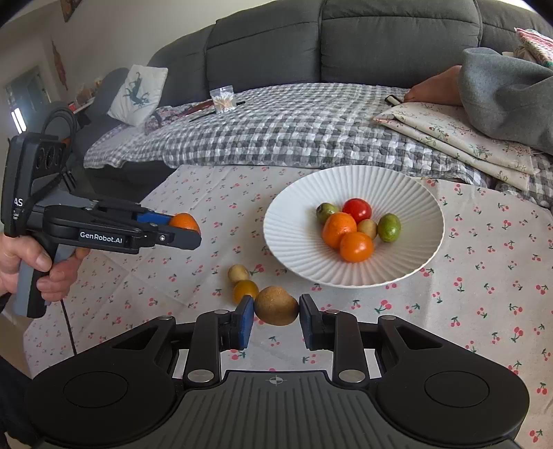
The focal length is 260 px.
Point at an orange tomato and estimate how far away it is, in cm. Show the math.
Location: (340, 223)
Edge pixels: (325, 241), (350, 215)
Span in pixels = √((350 - 325)² + (241 - 215)²) = 36 px
Actual span ≈ 4.2 cm
Depth = focal length · actual span / span in pixels = 260 · 4.2 / 36 = 30.3 cm
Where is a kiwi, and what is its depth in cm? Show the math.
Location: (275, 307)
Edge pixels: (267, 323), (285, 290)
Span in pixels = √((285 - 267)² + (323 - 290)²) = 38 px
Actual span ≈ 2.0 cm
Depth = focal length · actual span / span in pixels = 260 · 2.0 / 38 = 13.7 cm
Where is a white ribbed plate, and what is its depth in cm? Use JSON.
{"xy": [292, 229], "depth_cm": 31.8}
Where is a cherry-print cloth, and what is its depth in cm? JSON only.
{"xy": [483, 293], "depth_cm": 20.7}
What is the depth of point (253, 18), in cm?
83.7
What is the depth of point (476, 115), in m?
0.327
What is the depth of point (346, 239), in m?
0.266
